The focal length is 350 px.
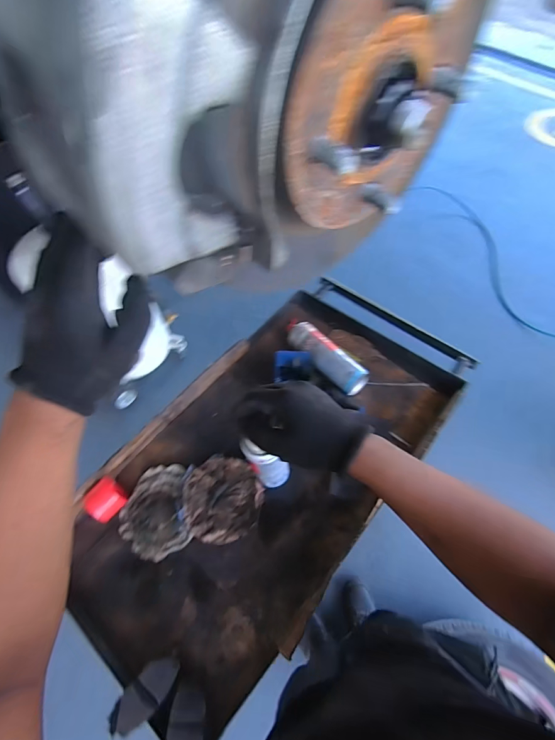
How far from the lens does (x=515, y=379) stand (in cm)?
177.3

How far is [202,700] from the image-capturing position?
0.51 meters

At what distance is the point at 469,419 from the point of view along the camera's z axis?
1.87 meters

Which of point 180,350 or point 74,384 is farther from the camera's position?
point 180,350

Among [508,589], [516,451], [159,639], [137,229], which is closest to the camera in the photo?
[137,229]

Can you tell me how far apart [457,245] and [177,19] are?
2.34m

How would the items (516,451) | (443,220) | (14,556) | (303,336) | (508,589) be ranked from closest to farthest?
(14,556), (508,589), (303,336), (516,451), (443,220)

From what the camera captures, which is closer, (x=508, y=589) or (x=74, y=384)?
(x=74, y=384)

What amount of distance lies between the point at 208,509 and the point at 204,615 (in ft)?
0.57

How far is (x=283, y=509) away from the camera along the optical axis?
0.66 metres

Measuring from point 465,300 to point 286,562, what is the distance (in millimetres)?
1965

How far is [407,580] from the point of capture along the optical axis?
113.0cm

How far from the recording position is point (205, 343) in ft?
5.71

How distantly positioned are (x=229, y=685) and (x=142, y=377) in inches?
51.89

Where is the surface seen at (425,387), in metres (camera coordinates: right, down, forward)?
(0.325, 0.040, 0.765)

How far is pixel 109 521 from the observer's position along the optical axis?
66.4 centimetres

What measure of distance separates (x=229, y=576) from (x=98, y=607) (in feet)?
0.75

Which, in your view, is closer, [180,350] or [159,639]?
[159,639]

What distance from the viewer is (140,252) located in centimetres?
16.3

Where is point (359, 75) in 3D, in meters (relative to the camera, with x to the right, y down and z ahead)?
(0.041, -0.148, 0.186)

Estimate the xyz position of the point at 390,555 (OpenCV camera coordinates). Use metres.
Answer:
(0.393, 0.650, 1.192)

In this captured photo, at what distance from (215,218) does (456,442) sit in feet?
6.72

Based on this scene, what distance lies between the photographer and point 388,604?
113.8 cm
